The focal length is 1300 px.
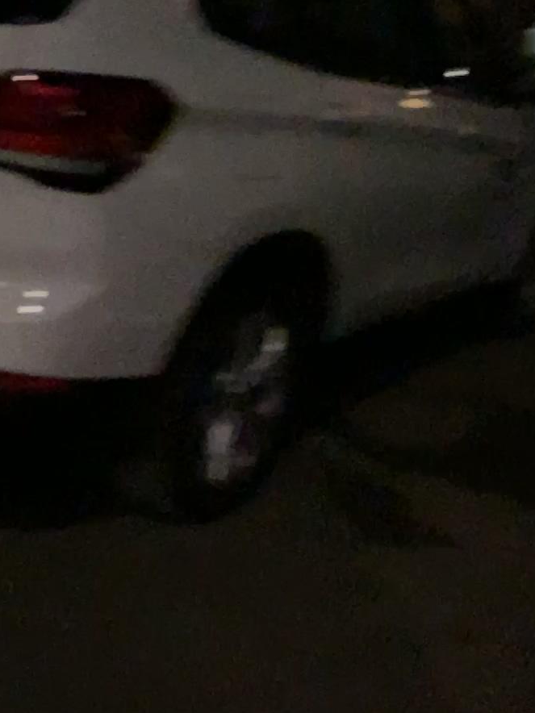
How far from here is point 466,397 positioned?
14.5 ft

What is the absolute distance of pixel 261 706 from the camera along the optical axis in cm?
244

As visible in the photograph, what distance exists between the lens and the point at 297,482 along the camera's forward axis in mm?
3518

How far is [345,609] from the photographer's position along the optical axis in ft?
9.43

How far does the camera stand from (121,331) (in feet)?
8.55

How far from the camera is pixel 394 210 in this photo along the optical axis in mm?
3452

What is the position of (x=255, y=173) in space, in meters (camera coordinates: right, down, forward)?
(-0.03, -0.39, 2.83)

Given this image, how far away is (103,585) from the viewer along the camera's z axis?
9.12ft

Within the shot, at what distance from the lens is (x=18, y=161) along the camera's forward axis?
2.54 meters

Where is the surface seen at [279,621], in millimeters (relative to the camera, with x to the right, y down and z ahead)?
(24, 572, 2772)

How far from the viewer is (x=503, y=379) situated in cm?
467
